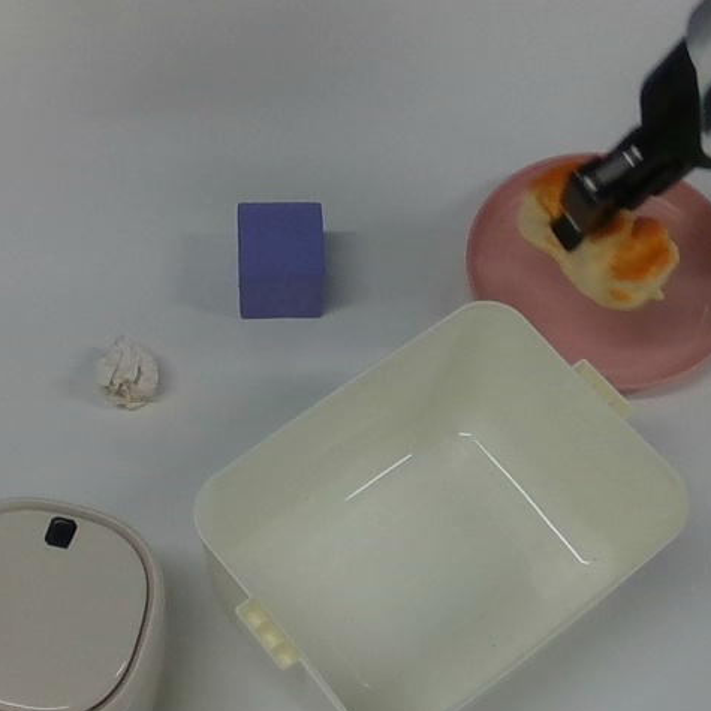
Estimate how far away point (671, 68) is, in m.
0.746
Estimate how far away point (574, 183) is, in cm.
79.9
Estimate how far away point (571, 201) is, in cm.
83.4
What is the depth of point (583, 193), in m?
0.795
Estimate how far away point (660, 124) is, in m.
0.757
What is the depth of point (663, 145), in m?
0.763
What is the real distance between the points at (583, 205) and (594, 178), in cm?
2.7
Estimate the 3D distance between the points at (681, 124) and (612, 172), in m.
0.050
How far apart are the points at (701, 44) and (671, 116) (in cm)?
4.9
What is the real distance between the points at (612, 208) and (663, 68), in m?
0.104
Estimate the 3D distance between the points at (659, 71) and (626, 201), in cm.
9.1
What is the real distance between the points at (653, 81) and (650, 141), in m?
0.033
